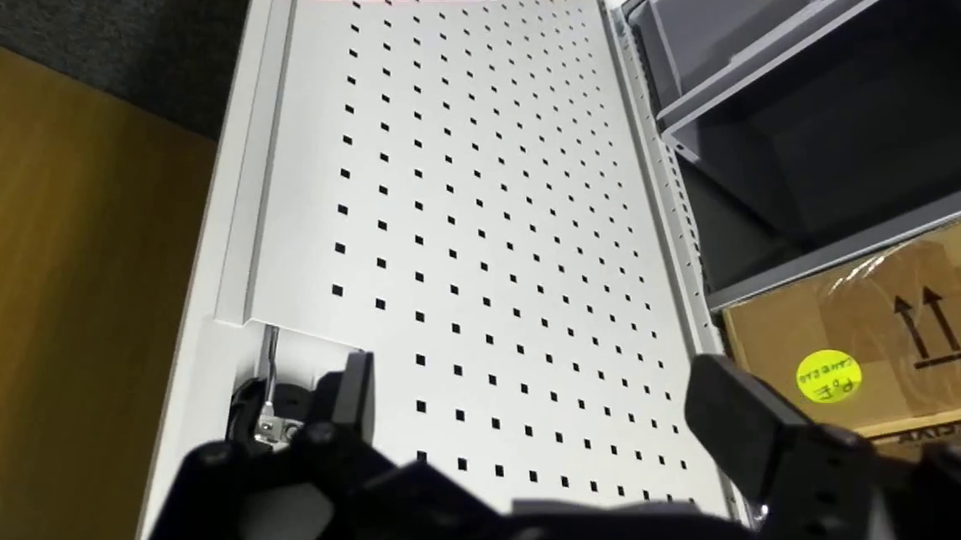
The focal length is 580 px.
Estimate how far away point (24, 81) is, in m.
1.263
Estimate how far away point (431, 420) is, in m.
0.428
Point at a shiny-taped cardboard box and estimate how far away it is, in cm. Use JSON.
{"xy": [874, 328], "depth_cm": 64.4}
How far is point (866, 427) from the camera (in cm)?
62.6
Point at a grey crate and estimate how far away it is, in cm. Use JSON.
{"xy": [760, 70], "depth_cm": 83.4}
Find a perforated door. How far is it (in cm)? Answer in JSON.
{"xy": [475, 252], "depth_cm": 53.9}
